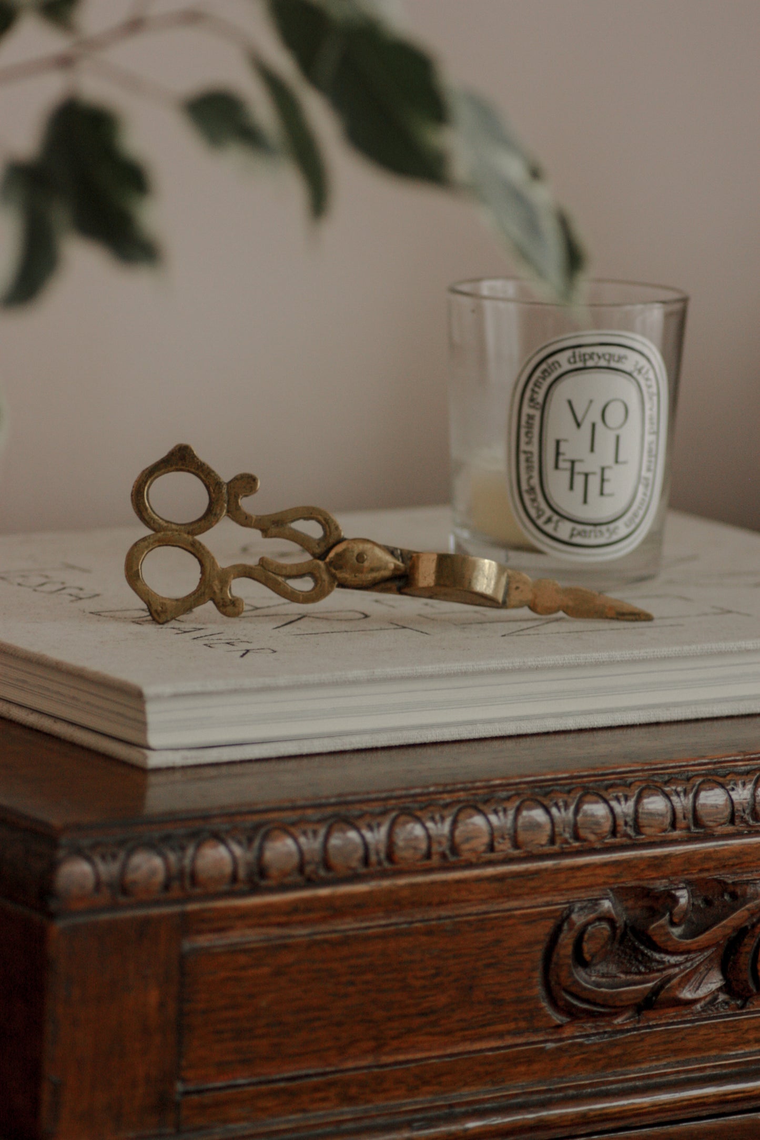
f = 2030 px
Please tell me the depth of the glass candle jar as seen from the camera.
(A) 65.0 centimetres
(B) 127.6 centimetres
A
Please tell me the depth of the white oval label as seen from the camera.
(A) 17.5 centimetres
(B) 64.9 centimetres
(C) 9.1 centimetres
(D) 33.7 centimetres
B
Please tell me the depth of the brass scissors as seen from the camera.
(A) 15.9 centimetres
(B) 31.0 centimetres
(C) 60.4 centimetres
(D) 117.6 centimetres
C
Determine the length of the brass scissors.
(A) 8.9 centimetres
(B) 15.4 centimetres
B
